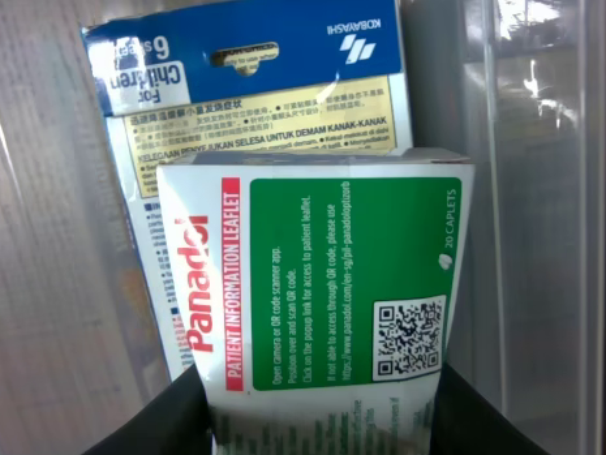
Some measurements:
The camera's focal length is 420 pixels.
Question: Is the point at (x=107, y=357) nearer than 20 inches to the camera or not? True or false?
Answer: True

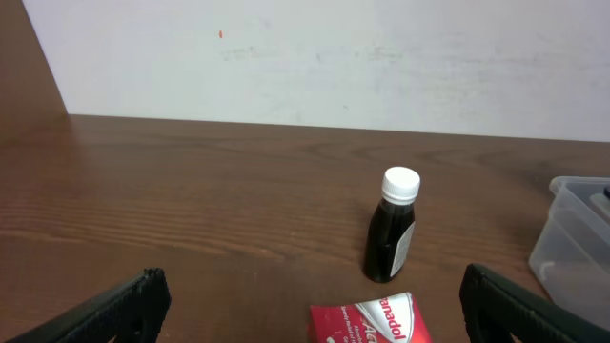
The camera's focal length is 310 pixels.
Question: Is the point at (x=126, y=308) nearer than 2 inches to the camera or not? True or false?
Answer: False

